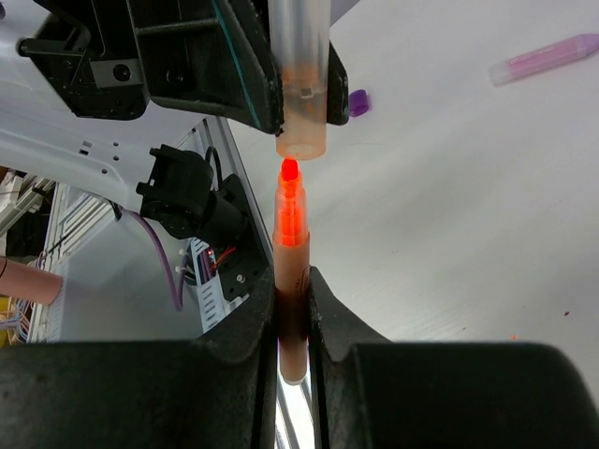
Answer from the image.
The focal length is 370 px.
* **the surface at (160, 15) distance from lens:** 117mm
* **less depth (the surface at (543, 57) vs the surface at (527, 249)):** the surface at (527, 249)
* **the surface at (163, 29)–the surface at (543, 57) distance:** 384mm
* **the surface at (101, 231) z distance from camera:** 758mm
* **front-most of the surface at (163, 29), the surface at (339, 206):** the surface at (163, 29)
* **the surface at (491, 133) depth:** 359mm
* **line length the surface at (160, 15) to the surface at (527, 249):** 307mm
